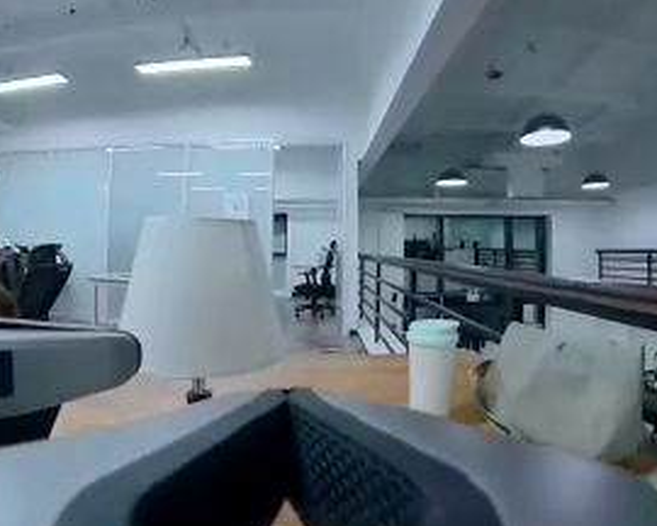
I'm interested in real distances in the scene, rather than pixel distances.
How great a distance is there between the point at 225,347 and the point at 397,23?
253.6 centimetres

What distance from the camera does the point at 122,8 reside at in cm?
302.1

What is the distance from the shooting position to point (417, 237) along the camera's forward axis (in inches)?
237.63

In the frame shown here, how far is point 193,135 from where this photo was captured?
13.569 feet

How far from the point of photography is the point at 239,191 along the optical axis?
4.189 metres

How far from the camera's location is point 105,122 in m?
4.093

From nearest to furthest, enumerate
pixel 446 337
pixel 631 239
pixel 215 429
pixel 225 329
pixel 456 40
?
pixel 215 429
pixel 225 329
pixel 446 337
pixel 456 40
pixel 631 239

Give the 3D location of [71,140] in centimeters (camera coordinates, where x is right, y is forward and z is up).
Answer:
(-347.5, 408.4, 159.5)

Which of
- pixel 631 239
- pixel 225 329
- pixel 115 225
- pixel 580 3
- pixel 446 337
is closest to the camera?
pixel 225 329

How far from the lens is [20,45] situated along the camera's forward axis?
126.83 inches

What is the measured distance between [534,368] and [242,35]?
438.9 centimetres

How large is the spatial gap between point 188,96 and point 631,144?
6.905 meters

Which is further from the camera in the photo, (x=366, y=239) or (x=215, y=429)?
(x=366, y=239)

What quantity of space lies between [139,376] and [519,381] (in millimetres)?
799

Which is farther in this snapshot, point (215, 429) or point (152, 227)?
point (152, 227)

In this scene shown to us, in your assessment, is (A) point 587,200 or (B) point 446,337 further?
(A) point 587,200

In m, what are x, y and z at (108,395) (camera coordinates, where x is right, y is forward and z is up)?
(-0.452, 0.683, -0.292)

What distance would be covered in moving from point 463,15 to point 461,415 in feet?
5.370

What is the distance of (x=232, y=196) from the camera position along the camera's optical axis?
4182mm

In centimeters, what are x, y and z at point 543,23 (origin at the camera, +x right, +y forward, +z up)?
(222.7, 296.4, 230.2)

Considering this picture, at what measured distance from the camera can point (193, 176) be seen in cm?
414.7

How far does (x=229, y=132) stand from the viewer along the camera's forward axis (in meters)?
4.140

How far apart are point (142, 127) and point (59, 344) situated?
4.898 metres
